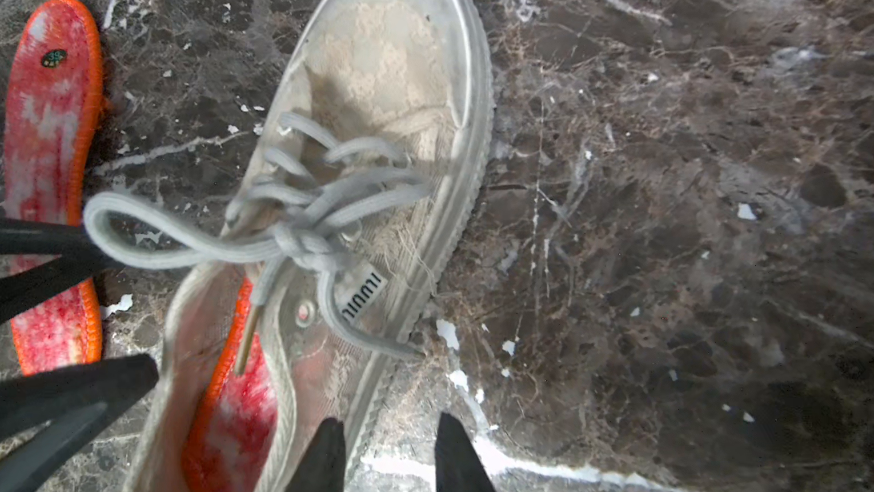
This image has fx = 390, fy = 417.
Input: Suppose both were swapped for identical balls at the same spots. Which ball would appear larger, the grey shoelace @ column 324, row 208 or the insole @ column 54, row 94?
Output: The grey shoelace
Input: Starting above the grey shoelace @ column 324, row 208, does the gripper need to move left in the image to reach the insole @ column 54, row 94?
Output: Yes
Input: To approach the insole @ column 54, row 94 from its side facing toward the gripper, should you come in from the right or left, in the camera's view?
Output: Right
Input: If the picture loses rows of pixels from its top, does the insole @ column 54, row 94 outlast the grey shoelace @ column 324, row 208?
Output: No
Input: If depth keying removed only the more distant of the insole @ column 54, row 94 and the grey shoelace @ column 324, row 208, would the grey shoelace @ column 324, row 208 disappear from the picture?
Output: No
